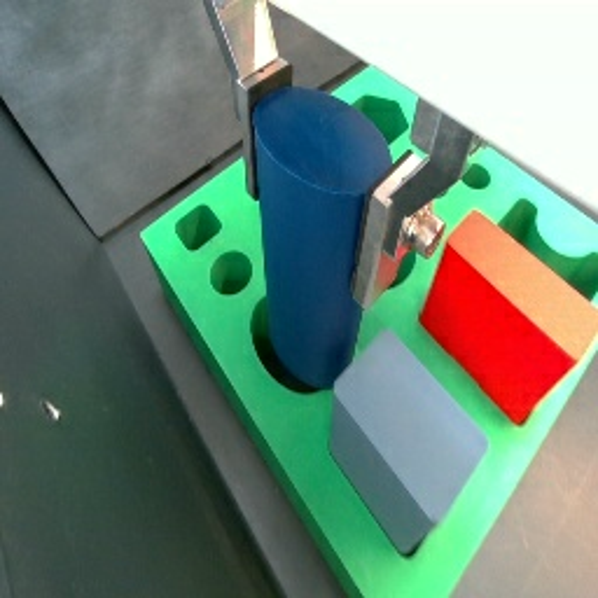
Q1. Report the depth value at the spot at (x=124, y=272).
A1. Its depth is about 11.6 inches.

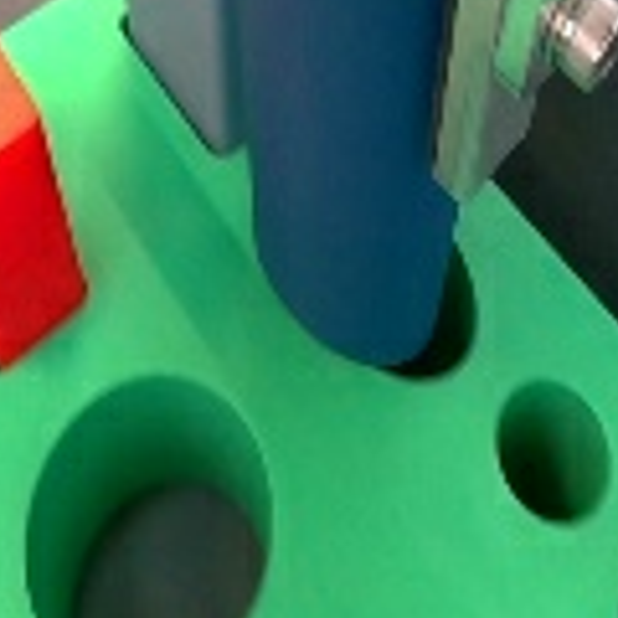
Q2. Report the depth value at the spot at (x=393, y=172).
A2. Its depth is about 6.4 inches.

